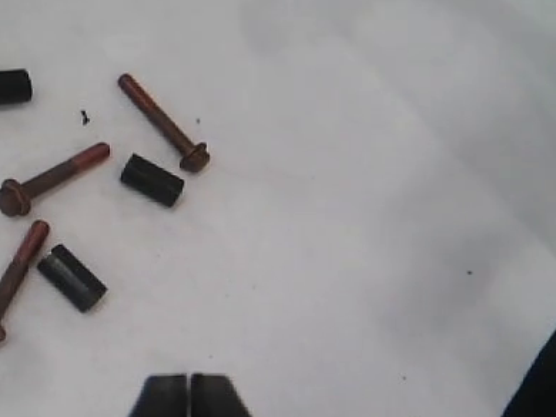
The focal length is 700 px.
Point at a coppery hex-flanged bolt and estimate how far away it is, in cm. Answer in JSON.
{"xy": [197, 157], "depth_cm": 40.3}
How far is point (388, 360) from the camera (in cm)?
41.0
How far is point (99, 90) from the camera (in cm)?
41.4
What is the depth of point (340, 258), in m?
0.43
